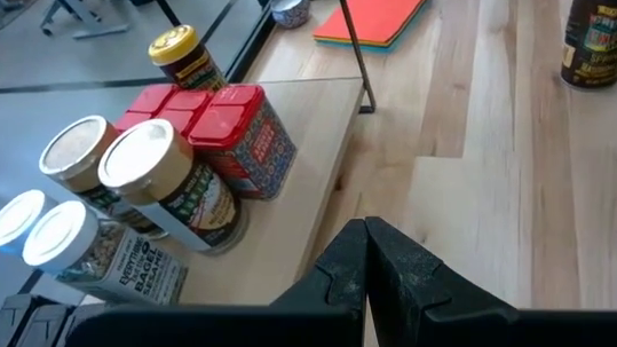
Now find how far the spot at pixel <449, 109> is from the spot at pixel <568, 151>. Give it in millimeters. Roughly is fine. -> 117
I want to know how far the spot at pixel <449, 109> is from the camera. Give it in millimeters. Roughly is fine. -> 381
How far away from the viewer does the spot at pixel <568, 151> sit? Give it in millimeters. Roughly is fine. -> 308
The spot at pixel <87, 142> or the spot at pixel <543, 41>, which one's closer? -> spot at pixel <87, 142>
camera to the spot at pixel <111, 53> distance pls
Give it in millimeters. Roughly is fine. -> 3021
